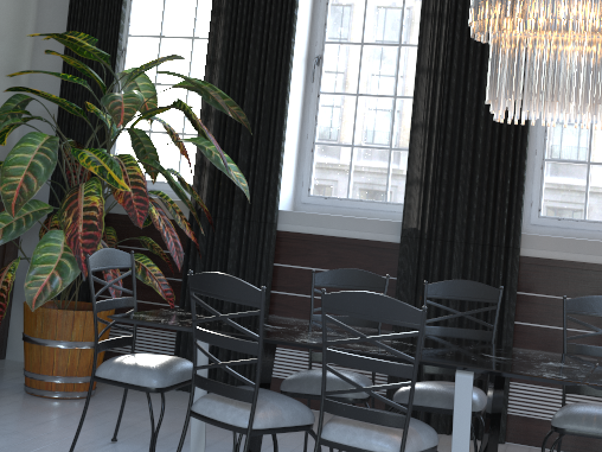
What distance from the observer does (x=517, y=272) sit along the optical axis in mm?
6143

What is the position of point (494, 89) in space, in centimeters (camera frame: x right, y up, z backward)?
(81, 57, -435)

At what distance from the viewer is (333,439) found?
3.96m

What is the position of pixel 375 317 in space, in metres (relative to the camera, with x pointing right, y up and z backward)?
(0.27, -0.33, -3.84)

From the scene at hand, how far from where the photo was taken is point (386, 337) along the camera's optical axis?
3.83 meters

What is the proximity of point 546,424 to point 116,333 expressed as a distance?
9.44ft

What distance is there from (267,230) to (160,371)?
2011mm

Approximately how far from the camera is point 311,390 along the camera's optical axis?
4.96 meters

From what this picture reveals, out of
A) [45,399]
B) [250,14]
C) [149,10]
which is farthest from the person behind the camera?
[149,10]

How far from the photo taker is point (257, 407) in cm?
417

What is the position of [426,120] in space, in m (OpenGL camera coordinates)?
(0.76, 0.64, -6.37)

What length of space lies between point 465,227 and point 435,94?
82 centimetres

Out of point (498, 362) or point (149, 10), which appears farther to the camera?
point (149, 10)

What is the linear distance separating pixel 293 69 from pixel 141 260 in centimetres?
160

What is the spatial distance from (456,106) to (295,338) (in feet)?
8.01

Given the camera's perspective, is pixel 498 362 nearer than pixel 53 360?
Yes

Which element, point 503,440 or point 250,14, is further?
point 250,14

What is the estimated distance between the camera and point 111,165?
580 centimetres

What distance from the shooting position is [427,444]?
13.2 feet

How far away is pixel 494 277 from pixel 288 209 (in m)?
1.54

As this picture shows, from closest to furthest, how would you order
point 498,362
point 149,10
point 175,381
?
point 498,362 < point 175,381 < point 149,10

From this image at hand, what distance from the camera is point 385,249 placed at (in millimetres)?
6504

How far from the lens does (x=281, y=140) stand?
668 centimetres
